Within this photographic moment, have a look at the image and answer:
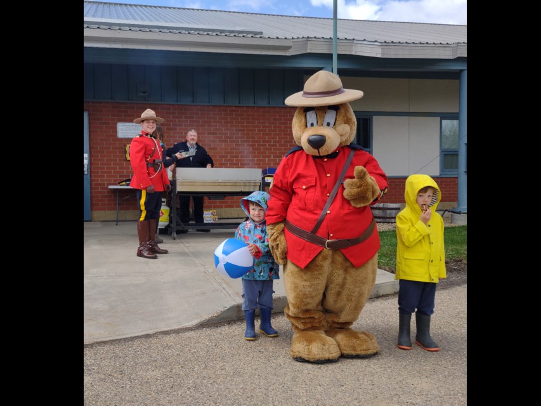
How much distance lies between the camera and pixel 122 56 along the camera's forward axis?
9.50 m

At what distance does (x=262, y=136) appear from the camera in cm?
1122

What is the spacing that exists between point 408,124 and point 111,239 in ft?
25.0

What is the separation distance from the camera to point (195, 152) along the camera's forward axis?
9059 millimetres

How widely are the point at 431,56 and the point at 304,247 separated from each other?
8.14 metres

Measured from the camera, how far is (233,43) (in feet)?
30.7

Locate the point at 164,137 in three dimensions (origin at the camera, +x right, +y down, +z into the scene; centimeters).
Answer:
(-220, -135, 1076)

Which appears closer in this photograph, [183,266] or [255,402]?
[255,402]

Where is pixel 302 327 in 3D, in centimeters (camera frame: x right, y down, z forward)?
(23, 90, 372)

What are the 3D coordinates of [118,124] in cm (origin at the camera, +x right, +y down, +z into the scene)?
(-307, -159, 1052)

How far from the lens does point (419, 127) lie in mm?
12545

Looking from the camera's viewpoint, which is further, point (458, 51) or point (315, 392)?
point (458, 51)

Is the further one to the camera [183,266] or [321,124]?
[183,266]

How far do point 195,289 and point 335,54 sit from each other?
4760 mm

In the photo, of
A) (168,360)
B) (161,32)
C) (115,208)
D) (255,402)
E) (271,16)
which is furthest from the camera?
(271,16)

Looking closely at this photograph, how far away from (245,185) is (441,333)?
4891mm

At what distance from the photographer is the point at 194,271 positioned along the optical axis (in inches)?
236

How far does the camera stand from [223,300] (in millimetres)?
4801

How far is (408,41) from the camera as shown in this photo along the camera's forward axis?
10.7 meters

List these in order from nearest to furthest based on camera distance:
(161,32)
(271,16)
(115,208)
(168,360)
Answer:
(168,360)
(161,32)
(115,208)
(271,16)

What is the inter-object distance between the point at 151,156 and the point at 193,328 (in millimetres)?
3162

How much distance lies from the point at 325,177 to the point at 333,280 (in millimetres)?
715

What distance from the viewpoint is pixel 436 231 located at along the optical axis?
3805 millimetres
